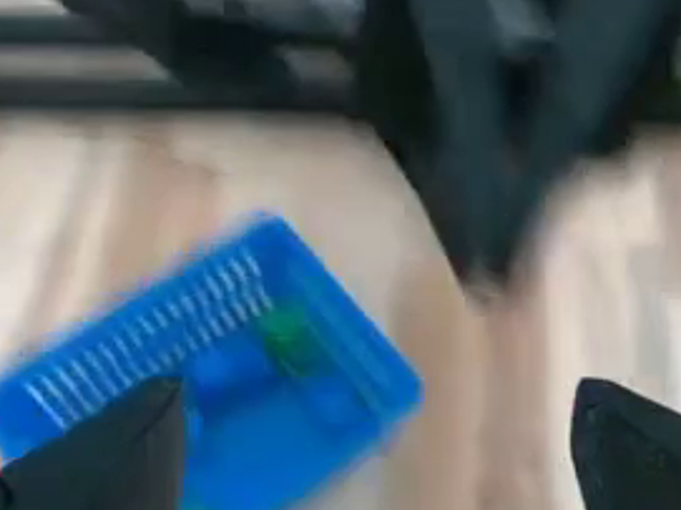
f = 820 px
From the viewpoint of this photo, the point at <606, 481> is 96mm away.
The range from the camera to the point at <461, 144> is 158mm.
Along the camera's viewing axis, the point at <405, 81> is 188mm out.
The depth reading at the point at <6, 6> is 531mm.
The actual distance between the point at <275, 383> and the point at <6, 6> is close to 327mm.
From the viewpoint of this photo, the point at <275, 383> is 387mm away.
